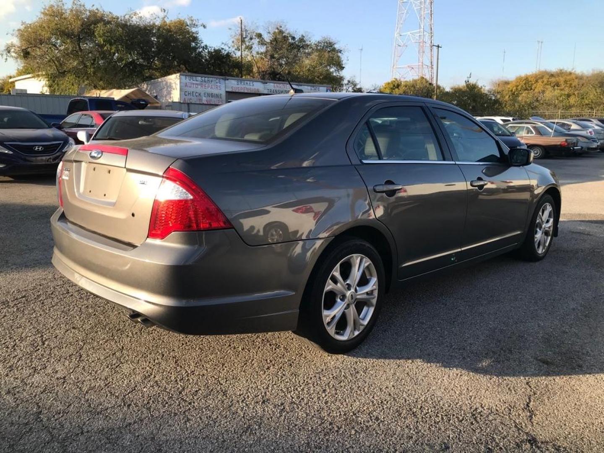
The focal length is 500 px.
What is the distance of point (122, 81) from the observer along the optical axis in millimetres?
38438

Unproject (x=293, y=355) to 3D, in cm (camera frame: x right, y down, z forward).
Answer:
(-6, 83, 320)

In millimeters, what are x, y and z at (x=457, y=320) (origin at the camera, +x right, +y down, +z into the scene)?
(1193, 718, 3807)

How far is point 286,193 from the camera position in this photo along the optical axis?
2758 millimetres

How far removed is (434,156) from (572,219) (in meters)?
4.97

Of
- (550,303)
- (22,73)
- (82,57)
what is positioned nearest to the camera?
(550,303)

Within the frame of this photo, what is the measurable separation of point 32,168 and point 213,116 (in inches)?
280

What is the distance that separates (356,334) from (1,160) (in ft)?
27.7

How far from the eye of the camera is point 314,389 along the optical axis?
111 inches

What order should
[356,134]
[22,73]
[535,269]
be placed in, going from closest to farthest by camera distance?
[356,134], [535,269], [22,73]

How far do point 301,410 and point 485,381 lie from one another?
1.15 m

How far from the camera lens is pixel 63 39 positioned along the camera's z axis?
35.9 m

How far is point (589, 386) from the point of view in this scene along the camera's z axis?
295 centimetres

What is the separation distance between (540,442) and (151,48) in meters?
41.5

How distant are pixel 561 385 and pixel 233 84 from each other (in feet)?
120

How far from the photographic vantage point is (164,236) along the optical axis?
256 centimetres

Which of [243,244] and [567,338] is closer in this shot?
[243,244]

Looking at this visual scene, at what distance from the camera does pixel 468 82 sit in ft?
157

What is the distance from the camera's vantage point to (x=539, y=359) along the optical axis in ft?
10.6

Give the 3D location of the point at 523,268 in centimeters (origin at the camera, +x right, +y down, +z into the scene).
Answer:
(231, 43, 518)

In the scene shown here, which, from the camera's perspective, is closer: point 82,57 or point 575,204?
point 575,204

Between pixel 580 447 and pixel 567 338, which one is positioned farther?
pixel 567 338

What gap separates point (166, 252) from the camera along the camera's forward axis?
2.53 meters
